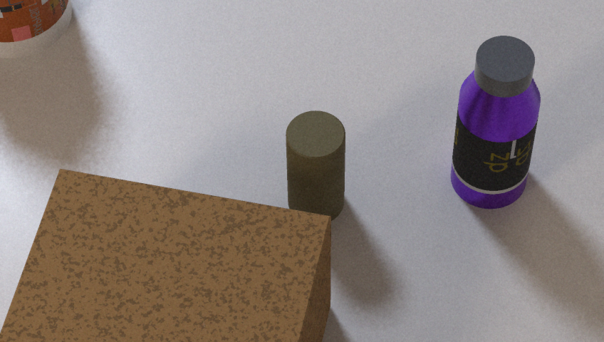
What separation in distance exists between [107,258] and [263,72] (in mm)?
215

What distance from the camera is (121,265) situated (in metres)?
0.80

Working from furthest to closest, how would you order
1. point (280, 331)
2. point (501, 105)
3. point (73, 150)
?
point (73, 150) > point (501, 105) > point (280, 331)

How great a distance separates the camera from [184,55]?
0.99 m

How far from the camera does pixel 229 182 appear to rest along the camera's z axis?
93.7 cm

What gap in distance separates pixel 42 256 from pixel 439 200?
237 mm

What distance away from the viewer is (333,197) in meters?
0.90

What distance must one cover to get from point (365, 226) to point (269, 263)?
0.13m

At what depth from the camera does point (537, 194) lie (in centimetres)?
93.0

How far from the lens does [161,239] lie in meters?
0.81

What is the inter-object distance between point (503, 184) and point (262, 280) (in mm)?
175

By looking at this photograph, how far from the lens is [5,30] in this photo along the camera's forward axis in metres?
0.97

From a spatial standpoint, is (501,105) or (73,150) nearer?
(501,105)

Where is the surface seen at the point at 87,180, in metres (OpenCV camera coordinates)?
(-0.107, 0.005, 0.831)

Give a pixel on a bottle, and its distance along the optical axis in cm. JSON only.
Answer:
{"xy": [496, 125], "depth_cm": 86.2}

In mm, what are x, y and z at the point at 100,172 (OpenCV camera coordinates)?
(-114, 1, 942)

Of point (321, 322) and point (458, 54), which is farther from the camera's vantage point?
point (458, 54)

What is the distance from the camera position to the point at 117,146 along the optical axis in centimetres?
95.2
